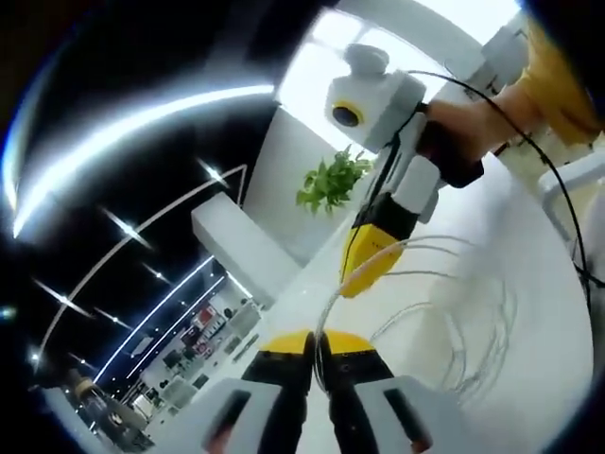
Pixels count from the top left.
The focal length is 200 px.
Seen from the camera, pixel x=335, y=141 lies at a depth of 2.285m.
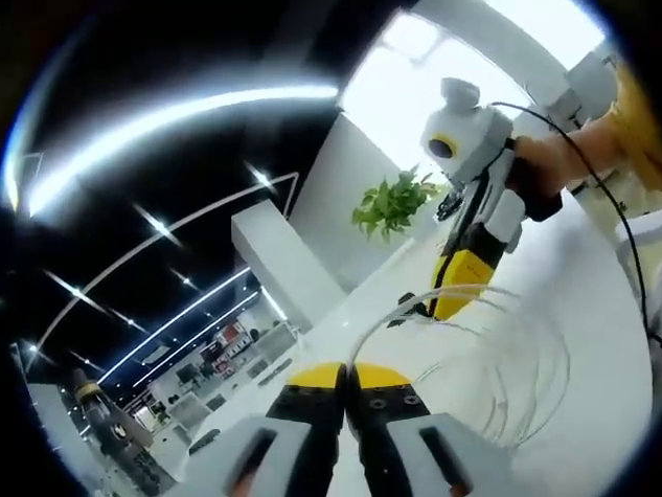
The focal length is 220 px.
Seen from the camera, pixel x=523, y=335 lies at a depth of 0.101m.
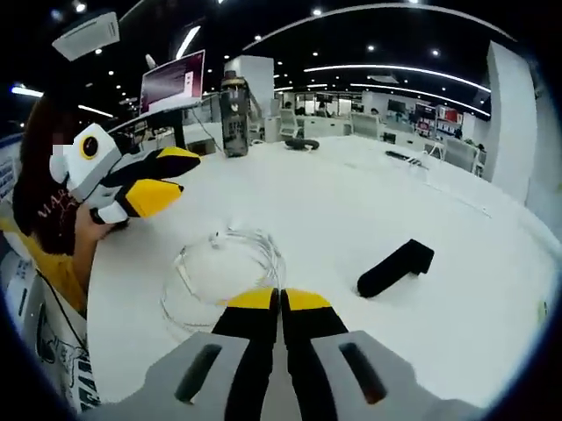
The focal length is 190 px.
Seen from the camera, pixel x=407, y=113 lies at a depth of 3.717m.
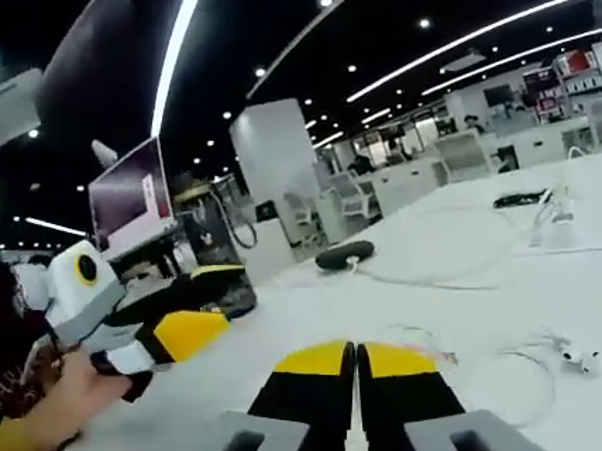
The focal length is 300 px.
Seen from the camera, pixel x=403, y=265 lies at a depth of 0.421m.
